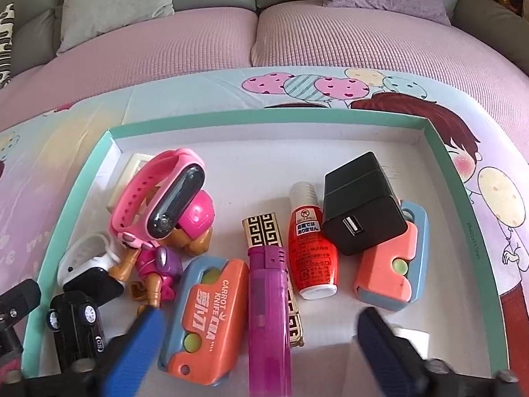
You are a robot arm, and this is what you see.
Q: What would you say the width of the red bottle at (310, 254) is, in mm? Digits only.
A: 23
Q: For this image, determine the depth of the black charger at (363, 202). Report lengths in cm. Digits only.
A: 13.4
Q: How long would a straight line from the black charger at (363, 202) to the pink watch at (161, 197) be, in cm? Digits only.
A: 10.2
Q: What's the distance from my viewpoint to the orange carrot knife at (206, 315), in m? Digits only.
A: 0.136
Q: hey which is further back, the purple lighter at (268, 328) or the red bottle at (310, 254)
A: red bottle
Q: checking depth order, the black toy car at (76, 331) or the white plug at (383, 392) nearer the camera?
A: white plug
